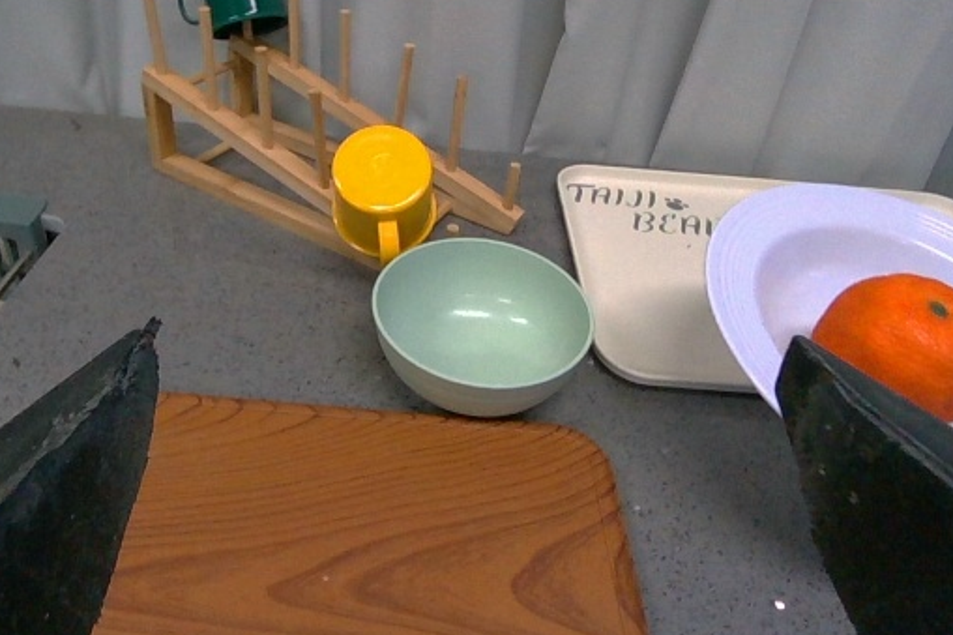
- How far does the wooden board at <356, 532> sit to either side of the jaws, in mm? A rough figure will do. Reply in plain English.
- Roughly 28 mm to the left.
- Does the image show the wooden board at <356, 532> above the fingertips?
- No.
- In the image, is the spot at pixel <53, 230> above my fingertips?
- Yes.
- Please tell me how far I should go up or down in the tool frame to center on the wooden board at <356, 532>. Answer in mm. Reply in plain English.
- Move 265 mm down.
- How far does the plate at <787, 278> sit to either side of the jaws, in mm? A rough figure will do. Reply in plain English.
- Roughly 226 mm to the right.
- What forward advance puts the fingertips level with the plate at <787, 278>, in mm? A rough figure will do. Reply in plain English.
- Approx. 288 mm.
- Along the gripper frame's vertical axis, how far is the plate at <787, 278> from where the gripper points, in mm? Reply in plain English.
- It's 183 mm down in the gripper's frame.
